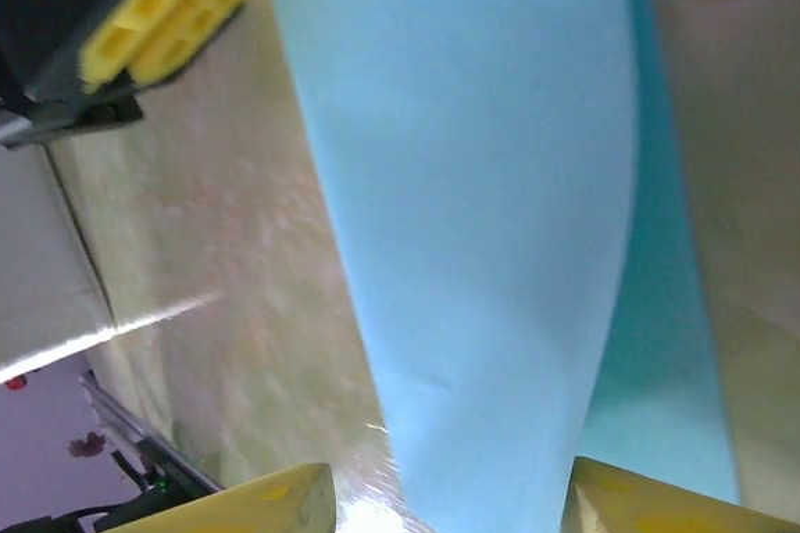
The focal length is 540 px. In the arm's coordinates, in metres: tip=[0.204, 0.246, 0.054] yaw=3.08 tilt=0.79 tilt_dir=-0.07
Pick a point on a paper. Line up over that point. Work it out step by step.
Paper: at (461, 71)
Where the gripper would land: (574, 380)
Error right in the picture: about -0.032 m
Error up in the picture: about 0.063 m
Picture right, in the arm's axes = (cos(yaw), sin(yaw)) = (cos(3.08), sin(3.08)) = (-0.998, 0.062)
Picture up, in the arm's axes = (-sin(yaw), cos(yaw)) = (-0.062, -0.998)
Move = error right * picture right + error up * picture up = -0.032 * (-0.998, 0.062) + 0.063 * (-0.062, -0.998) = (0.028, -0.065) m
Goal = tip + move = (0.204, 0.246) + (0.028, -0.065) = (0.232, 0.181) m
Distance to move = sqrt(0.028^2 + (-0.065)^2) = 0.071 m
Already lined up (within 0.02 m)? 0.071 >= 0.02, so no
